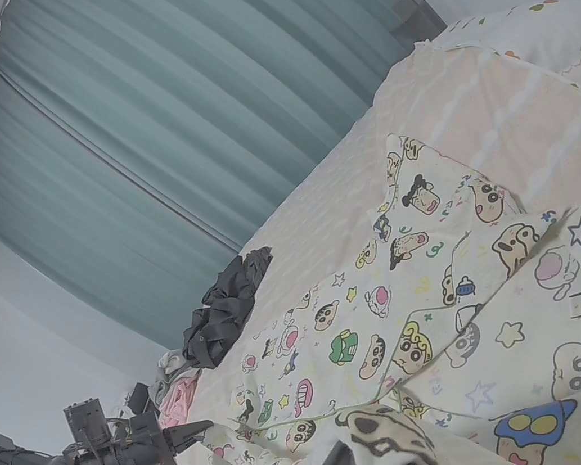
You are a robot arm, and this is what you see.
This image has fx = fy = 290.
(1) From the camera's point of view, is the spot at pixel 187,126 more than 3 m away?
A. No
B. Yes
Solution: A
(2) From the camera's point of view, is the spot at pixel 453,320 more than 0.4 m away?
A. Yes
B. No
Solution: B
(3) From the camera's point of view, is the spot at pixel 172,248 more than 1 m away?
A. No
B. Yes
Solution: B
